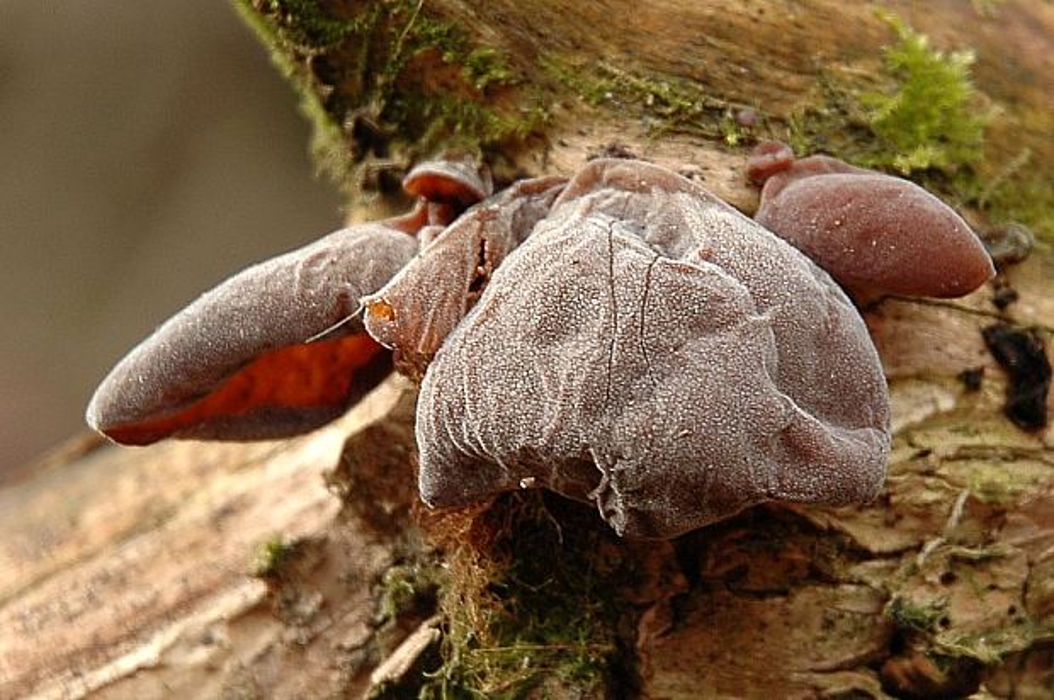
**How far does the ear-shaped mushroom near (657, 364) lie from the point of view of this shot?
(1) 0.171 meters (2) 0.370 meters**
1

**From where this photo was taken, how far away is the fungus cap near (260, 349)?
(1) 0.703 meters (2) 0.366 meters (3) 0.190 meters**
3

**Distance of point (461, 95) from camera < 0.3 meters?
(1) No (2) Yes**
2

